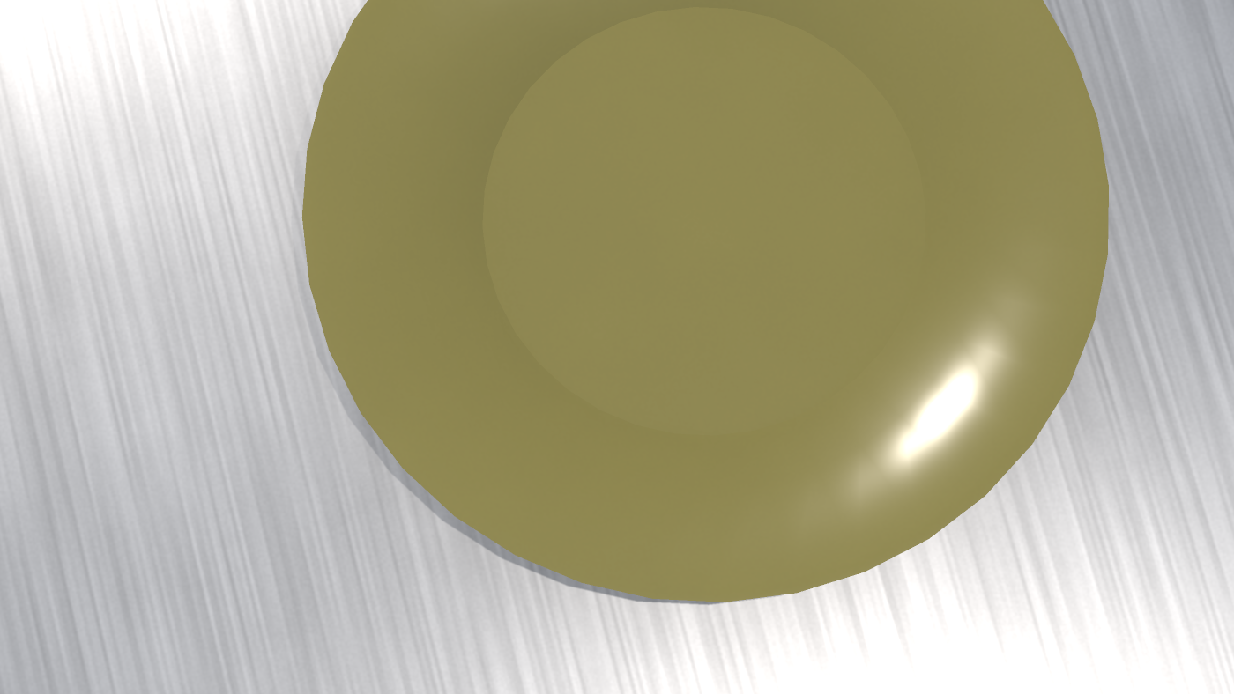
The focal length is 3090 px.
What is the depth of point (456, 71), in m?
0.594
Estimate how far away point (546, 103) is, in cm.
59.9
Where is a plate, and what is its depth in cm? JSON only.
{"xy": [706, 270], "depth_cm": 59.1}
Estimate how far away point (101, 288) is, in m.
0.595
